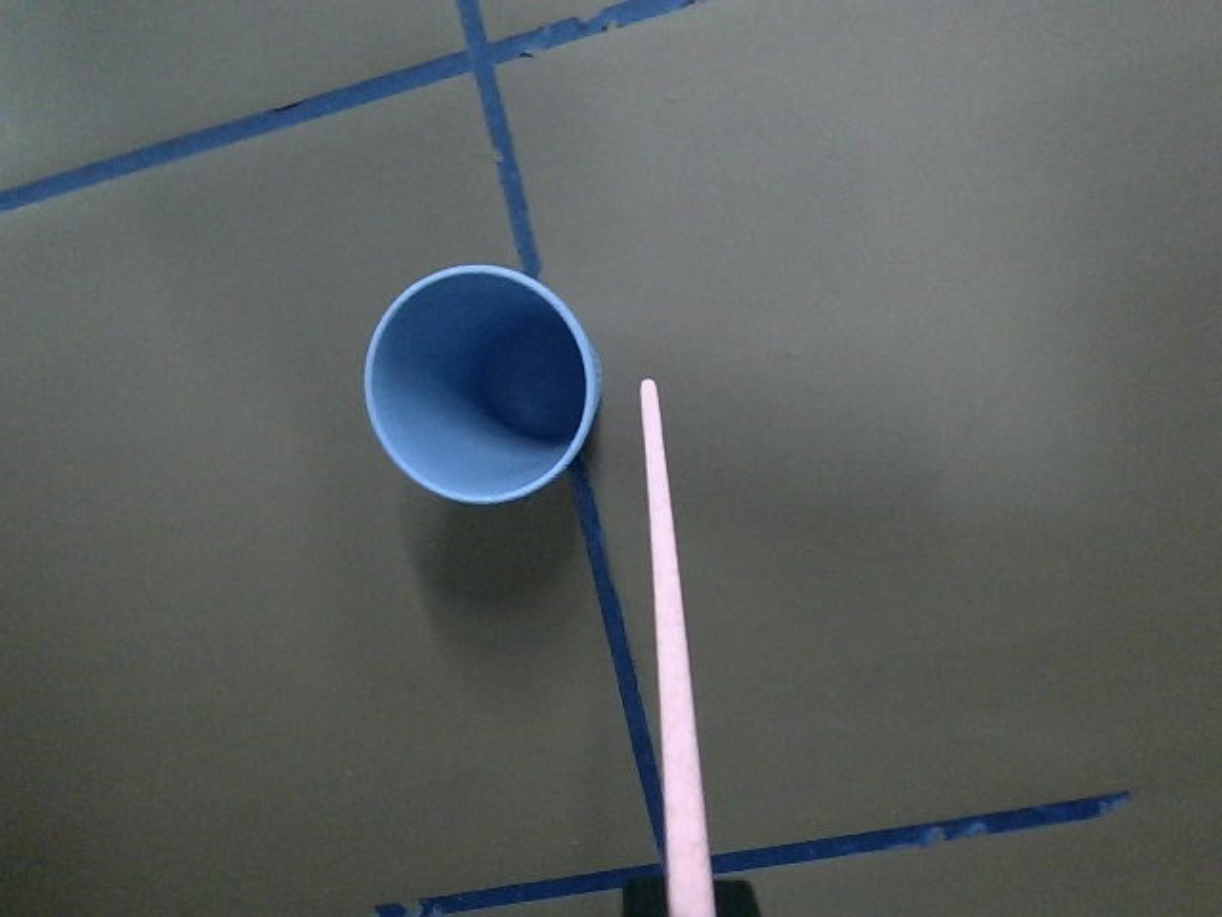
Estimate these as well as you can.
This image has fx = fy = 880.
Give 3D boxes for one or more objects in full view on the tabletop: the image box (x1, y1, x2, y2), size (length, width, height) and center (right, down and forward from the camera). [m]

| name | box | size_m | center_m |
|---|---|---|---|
| blue cup | [365, 266, 600, 504] | [0.082, 0.077, 0.102] | [-0.043, -0.032, 0.364] |

